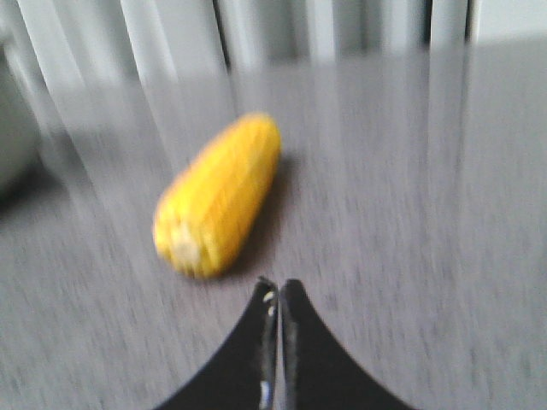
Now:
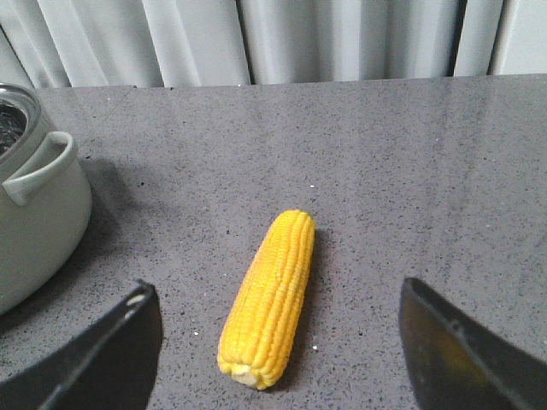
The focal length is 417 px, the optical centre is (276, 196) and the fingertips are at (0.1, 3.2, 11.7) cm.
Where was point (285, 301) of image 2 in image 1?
[241, 177]
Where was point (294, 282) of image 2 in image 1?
[252, 164]
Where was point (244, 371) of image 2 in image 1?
[185, 242]
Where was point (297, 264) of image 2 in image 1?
[257, 151]
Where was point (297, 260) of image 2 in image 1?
[257, 148]
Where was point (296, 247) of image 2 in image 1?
[258, 141]
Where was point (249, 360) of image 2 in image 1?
[190, 218]
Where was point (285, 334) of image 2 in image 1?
[238, 206]
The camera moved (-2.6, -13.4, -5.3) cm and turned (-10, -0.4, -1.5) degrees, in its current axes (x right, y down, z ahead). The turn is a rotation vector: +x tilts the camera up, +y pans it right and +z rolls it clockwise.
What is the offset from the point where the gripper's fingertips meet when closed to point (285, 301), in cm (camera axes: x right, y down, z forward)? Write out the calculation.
Match in image 1: (241, 177)
Lens distortion: small
Corrected for the turn = (241, 177) rotated by (10, 0.4, 1.5) degrees = (245, 102)
Parallax in y = 102 - 301 = -199 px
Pixels from centre = 102 - 196 = -94 px
Depth = (focal length * move down - pixels from centre * move ahead) / parallax = (417 * (-13.4) - (-94) * (-5.3)) / (-199) = (-5587.8 - 498.2) / (-199) = -6086 / (-199) = 30.6 cm
Right of the camera = (x - centre x) * depth / focal length = (285 - 276) * 30.6 / 417 = 0.7 cm
Down from the camera = (y - centre y) * depth / focal length = (301 - 196) * 30.6 / 417 = 7.7 cm
From the fingertips = (right, down, depth) - fingertips = (0.7, 7.7, 30.6) - (0.1, 3.2, 11.7) = (0.6, 4.5, 18.9) cm
Between the fingers? no
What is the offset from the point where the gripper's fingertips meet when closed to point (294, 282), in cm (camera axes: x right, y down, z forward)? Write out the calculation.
Match in image 1: (252, 164)
Lens distortion: small
Corrected for the turn = (252, 164) rotated by (10, 0.4, 1.5) degrees = (256, 88)
Parallax in y = 88 - 282 = -194 px
Pixels from centre = 88 - 196 = -108 px
Depth = (focal length * move down - pixels from centre * move ahead) / parallax = (417 * (-13.4) - (-108) * (-5.3)) / (-194) = (-5587.8 - 572.4) / (-194) = -6160.2 / (-194) = 31.8 cm
Right of the camera = (x - centre x) * depth / focal length = (294 - 276) * 31.8 / 417 = 1.4 cm
Down from the camera = (y - centre y) * depth / focal length = (282 - 196) * 31.8 / 417 = 6.6 cm
From the fingertips = (right, down, depth) - fingertips = (1.4, 6.6, 31.8) - (0.1, 3.2, 11.7) = (1.3, 3.4, 20.1) cm
Between the fingers? no
